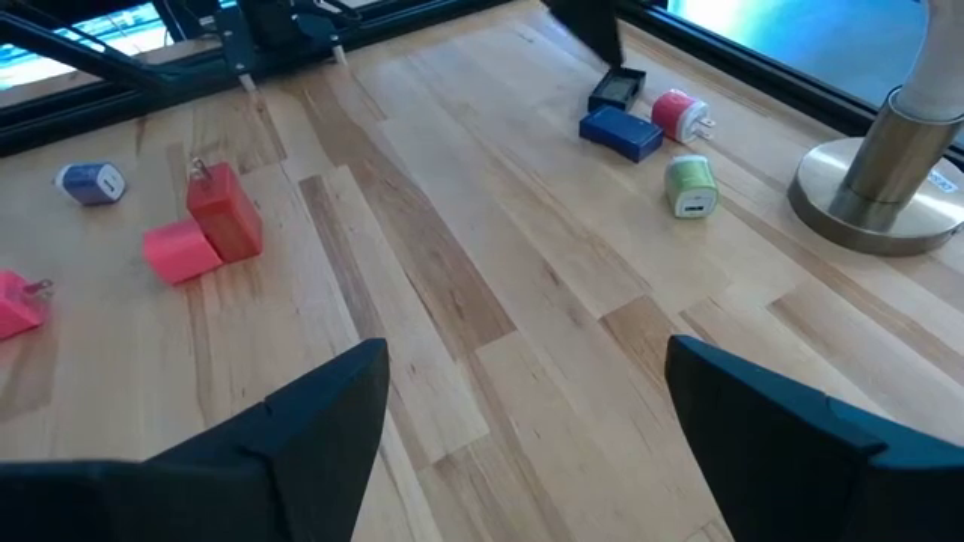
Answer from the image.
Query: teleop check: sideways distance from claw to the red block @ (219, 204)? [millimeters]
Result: It's 196 mm left.
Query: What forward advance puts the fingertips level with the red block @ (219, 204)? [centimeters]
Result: 22.5 cm or so.
